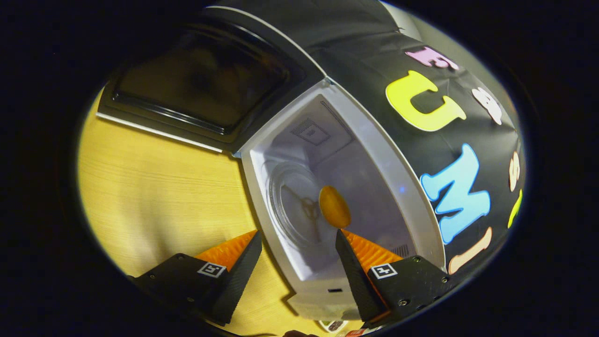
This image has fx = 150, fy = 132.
> Which of the point at (192, 172) and the point at (224, 255) is at the front, depth-wise?
The point at (224, 255).
> Tell me the distance between the point at (293, 264) and the point at (357, 91).
0.694 m.
> Is the point at (293, 264) located more distant from the camera compared to the point at (198, 238)? Yes or no?
Yes.
> Which is nearer to us in this shot, the point at (302, 269) or the point at (357, 91)?
The point at (302, 269).
> Compute the depth of the point at (352, 121) in camera coordinates.
0.163 m.
> Based on this photo, what's the distance between the point at (198, 238) and the point at (302, 269)?
0.161 m.
